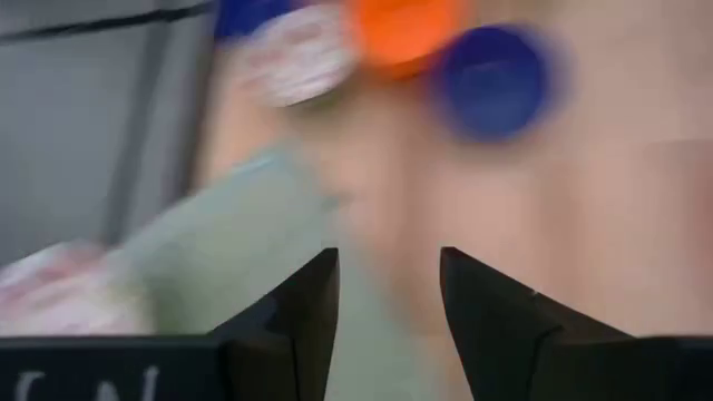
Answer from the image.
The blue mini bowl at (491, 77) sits 13.0 in from the gripper's fingertips.
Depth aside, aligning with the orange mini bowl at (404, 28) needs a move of 1.5 in right and 4.0 in up.
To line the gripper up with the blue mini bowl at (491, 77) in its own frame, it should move 5.0 in right and 2.1 in up.
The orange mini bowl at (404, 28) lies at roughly 15.5 in from the camera.
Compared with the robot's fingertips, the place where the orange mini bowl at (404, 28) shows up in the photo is higher.
